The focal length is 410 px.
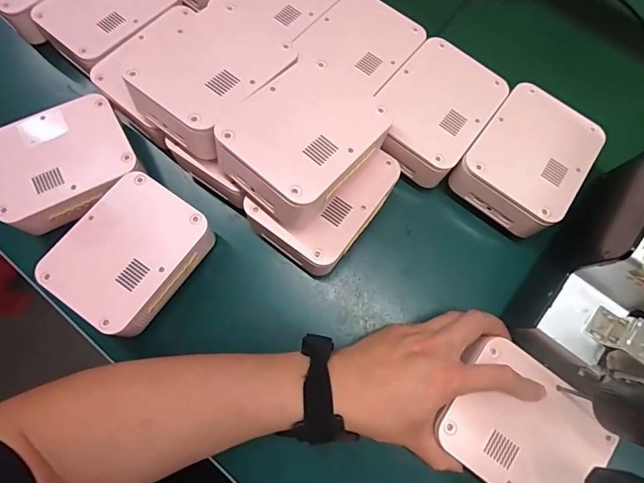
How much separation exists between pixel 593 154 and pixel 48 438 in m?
0.48

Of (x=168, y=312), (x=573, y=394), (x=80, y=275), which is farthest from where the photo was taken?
(x=168, y=312)

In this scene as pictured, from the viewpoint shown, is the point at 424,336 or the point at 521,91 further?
the point at 521,91

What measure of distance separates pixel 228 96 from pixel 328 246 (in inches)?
5.84

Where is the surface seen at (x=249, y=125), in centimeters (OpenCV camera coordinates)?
(-5.6, -9.0, 31.3)

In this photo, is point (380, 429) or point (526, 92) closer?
point (380, 429)

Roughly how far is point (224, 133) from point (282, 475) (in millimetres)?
285

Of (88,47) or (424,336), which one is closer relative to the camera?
(424,336)

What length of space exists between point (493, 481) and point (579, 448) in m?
0.07

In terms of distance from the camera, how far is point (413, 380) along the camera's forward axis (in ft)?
1.01

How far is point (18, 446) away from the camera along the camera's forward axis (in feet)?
0.86

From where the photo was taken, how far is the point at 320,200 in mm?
312

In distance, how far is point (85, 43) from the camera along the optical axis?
395mm

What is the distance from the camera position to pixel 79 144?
395mm

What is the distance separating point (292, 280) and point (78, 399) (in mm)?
205

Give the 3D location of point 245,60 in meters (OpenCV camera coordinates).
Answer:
(-0.067, -0.157, 0.346)

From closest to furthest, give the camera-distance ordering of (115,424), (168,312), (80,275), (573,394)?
(115,424) → (573,394) → (80,275) → (168,312)

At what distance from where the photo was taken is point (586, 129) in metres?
0.38

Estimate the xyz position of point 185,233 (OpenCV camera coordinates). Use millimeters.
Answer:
(-123, -8, 369)

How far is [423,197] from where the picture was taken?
426 mm

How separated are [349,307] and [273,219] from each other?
4.77 inches

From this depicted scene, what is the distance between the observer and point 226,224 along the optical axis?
423mm

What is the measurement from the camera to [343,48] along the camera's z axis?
383 mm
